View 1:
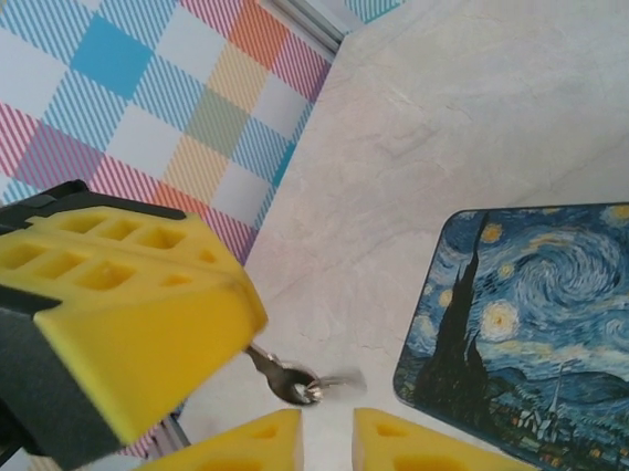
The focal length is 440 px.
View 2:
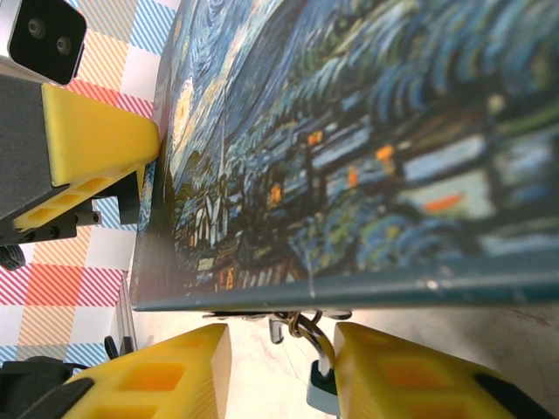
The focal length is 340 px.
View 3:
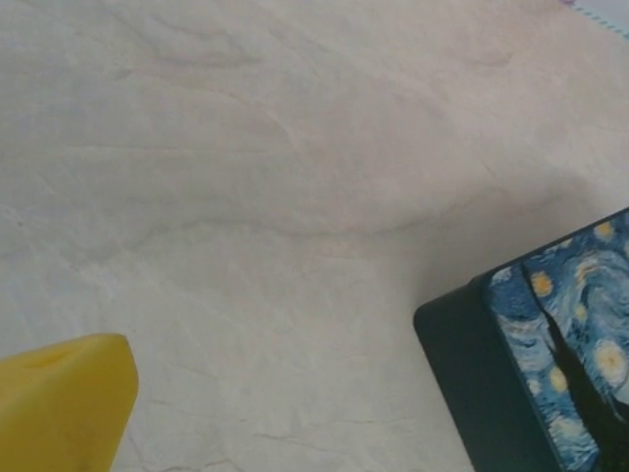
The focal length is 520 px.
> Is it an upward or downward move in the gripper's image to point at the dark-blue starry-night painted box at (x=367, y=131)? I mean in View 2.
up
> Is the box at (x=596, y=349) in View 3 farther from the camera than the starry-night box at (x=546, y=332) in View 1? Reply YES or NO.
YES
